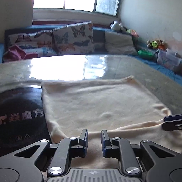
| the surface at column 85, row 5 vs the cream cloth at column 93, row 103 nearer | The cream cloth at column 93, row 103. |
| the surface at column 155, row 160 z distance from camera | 61 mm. |
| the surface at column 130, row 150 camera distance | 82 mm. |
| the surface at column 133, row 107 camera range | 298 mm. |
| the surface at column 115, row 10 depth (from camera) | 2830 mm. |
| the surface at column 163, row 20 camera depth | 1924 mm. |
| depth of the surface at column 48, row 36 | 1616 mm. |
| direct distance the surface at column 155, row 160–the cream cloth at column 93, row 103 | 233 mm. |
